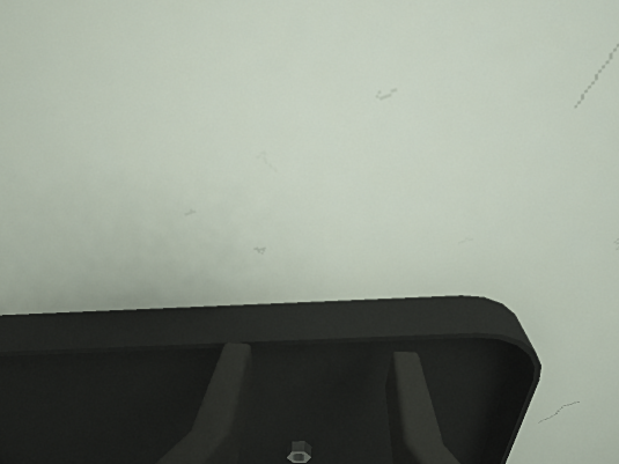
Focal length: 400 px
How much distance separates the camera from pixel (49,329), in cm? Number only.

13.5

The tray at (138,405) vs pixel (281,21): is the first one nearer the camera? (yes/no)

no

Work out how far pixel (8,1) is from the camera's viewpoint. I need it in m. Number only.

0.088

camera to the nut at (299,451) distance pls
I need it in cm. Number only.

17.5

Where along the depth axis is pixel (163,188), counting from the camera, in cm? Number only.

11.2

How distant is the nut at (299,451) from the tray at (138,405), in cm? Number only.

7.1

